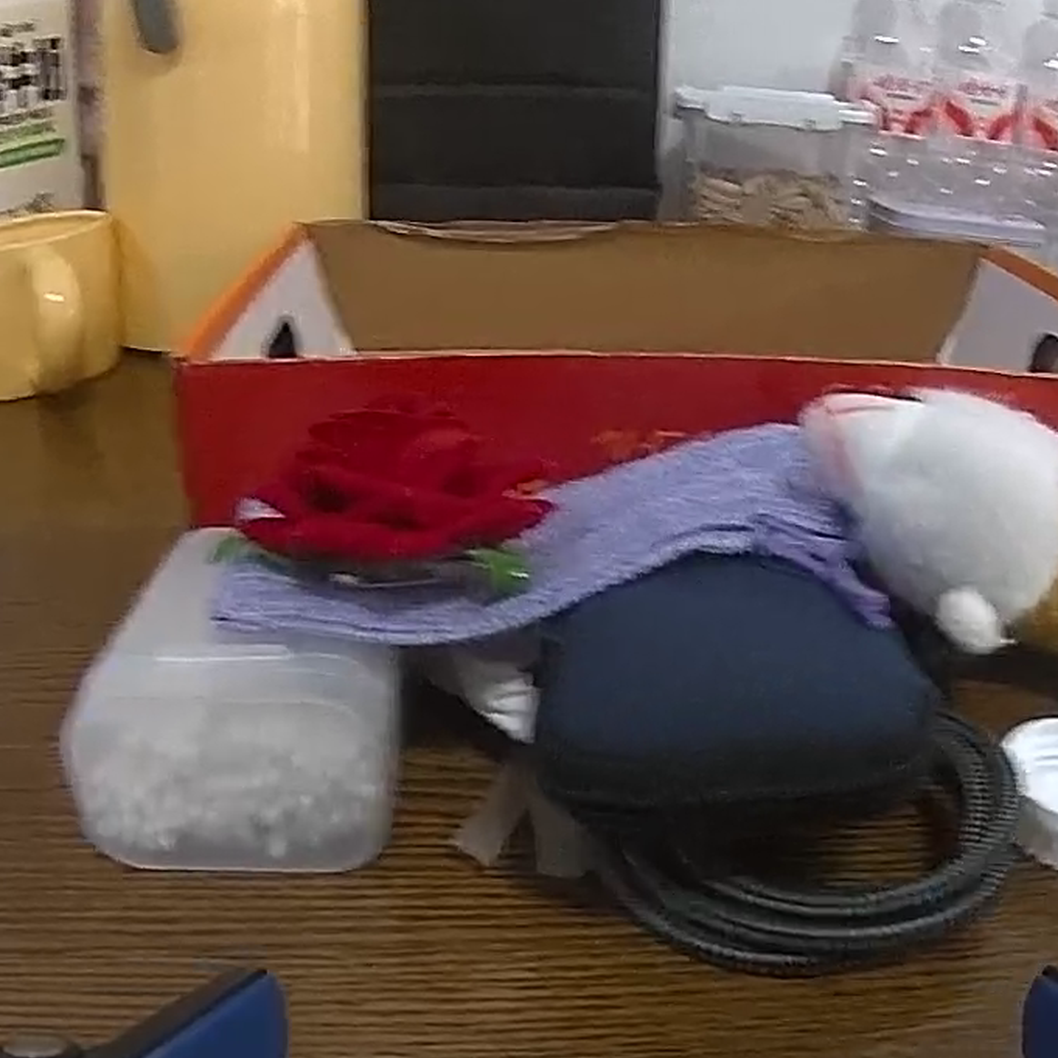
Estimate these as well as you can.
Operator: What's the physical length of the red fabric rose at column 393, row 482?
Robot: 5.6 centimetres.
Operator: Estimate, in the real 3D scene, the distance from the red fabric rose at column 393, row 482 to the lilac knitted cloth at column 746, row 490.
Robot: 7.6 centimetres.
